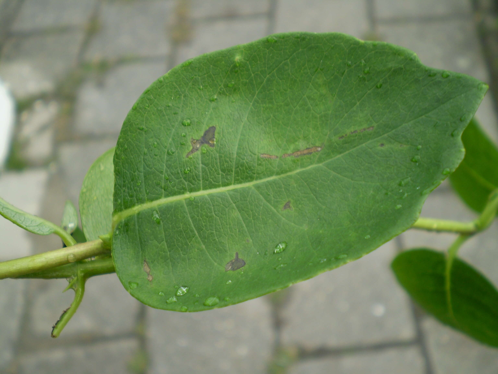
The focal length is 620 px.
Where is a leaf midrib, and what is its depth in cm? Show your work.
Pixel: (244, 185)
Edges: (114, 222), (465, 92)
Apparent size = sqrt((465 - 114)^2 + (222 - 92)^2) = 374 px
Physical size: about 8.2 cm
Depth = focal length * physical size / apparent size = 620 * 8.2 / 374 = 13.6 cm
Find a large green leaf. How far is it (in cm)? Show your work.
Pixel: (279, 164)
Edges: (115, 236), (476, 81)
Apparent size = sqrt((476 - 115)^2 + (236 - 81)^2) = 393 px
Physical size: about 8.3 cm
Depth = focal length * physical size / apparent size = 620 * 8.3 / 393 = 13.1 cm
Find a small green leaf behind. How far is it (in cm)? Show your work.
Pixel: (97, 197)
Edges: (91, 239), (106, 150)
Apparent size = sqrt((106 - 91)^2 + (239 - 150)^2) = 90 px
Physical size: about 2.3 cm
Depth = focal length * physical size / apparent size = 620 * 2.3 / 90 = 15.8 cm
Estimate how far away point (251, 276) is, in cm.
12.5
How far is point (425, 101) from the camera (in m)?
0.125
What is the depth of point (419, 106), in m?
0.126
